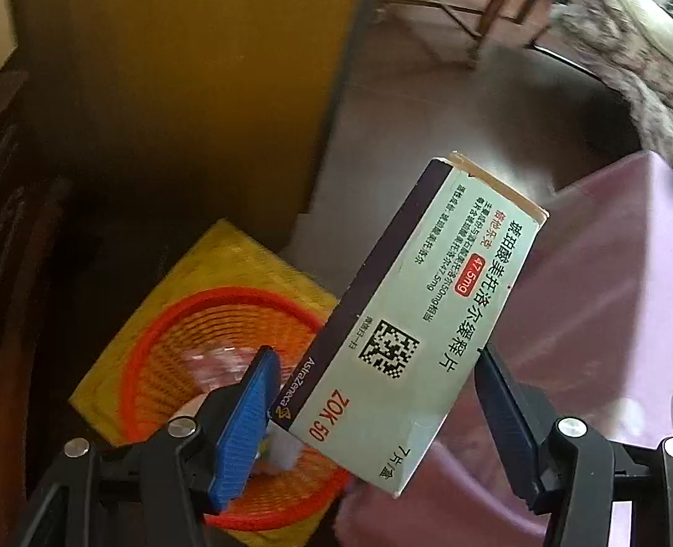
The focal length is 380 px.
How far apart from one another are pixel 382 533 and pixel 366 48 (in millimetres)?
1295

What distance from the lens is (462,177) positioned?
0.118 metres

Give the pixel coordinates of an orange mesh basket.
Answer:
(178, 341)

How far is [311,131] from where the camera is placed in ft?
1.603

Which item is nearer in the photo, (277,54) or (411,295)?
(411,295)

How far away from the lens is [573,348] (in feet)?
0.931

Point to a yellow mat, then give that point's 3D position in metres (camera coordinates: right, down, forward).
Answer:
(228, 260), at (-0.157, -0.017, 0.541)

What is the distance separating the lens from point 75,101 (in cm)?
41.3

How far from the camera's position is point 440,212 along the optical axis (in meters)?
0.115

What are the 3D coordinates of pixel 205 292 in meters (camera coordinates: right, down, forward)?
(-0.119, 0.018, 0.334)

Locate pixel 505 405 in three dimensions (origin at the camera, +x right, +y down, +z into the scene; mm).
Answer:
(42, 34, 87)

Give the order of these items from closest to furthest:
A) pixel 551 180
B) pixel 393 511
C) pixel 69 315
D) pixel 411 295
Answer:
pixel 411 295 < pixel 393 511 < pixel 69 315 < pixel 551 180

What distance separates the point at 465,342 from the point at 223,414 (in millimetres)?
70

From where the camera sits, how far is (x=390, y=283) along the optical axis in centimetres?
11.1

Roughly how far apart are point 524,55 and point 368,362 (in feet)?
6.125

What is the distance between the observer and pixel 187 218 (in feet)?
2.241

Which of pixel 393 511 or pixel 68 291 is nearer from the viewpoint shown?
pixel 393 511

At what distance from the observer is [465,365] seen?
105 mm

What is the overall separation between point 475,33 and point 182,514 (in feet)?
4.953
